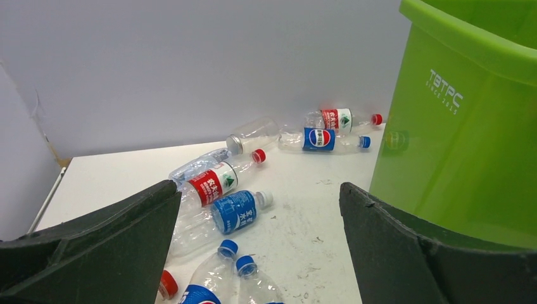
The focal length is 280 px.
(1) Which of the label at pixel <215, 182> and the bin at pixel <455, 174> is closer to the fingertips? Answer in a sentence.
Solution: When the bin and the label at pixel <215, 182> are compared by distance to the fingertips, the closer is the bin.
